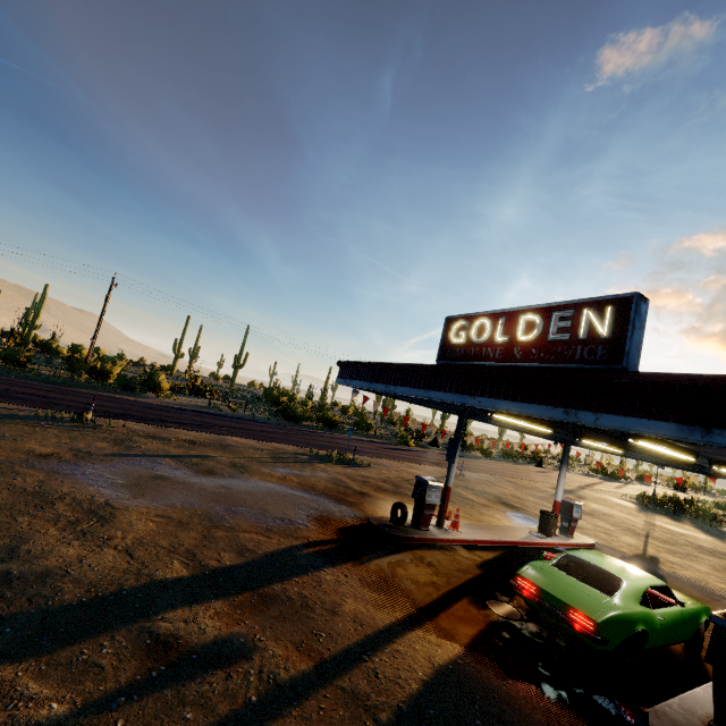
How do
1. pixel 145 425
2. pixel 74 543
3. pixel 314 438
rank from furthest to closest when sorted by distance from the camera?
1. pixel 314 438
2. pixel 145 425
3. pixel 74 543

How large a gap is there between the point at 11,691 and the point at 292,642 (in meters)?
3.05

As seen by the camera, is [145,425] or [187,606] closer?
[187,606]

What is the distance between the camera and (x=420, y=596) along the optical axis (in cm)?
749

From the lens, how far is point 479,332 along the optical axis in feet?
33.8

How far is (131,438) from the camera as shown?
46.2 feet

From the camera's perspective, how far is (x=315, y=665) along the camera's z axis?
16.0 ft

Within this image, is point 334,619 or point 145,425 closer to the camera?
point 334,619

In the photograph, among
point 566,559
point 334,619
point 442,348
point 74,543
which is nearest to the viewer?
point 334,619

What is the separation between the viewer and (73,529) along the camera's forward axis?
6863 mm

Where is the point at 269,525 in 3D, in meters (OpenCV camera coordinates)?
(-2.38, 4.14, 9.23)

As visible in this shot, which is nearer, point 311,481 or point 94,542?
point 94,542

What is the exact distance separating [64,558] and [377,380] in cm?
741

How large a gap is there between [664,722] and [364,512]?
8.29 metres

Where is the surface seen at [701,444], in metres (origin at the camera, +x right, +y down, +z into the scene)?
(3.87, 0.93, 4.15)

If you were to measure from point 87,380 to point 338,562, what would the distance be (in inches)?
1025

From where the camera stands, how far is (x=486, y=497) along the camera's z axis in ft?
64.7

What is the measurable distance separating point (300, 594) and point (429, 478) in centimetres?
623

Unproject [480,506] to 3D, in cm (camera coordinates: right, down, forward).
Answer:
(562, 687, 1739)

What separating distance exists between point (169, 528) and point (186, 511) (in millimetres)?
1075

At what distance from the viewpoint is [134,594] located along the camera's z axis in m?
5.39

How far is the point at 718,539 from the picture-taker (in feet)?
78.2

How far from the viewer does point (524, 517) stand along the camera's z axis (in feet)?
58.1
